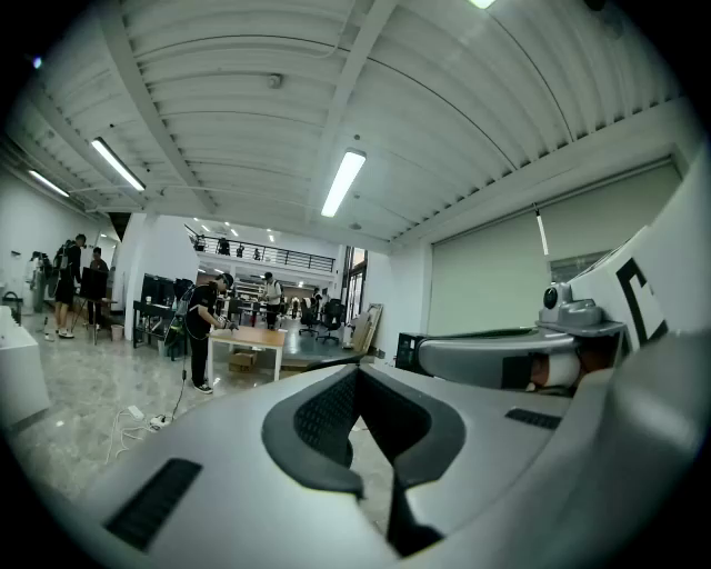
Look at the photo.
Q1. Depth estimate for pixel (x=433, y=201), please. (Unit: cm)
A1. It's about 212.8 cm away.

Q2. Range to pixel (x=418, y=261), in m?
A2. 2.993 m.

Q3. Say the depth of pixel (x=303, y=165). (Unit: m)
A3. Roughly 1.678 m.

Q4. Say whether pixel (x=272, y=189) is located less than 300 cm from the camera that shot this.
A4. Yes.

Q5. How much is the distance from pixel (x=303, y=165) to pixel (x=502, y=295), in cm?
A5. It comes to 288.0 cm.

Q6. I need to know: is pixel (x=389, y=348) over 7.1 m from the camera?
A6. No.

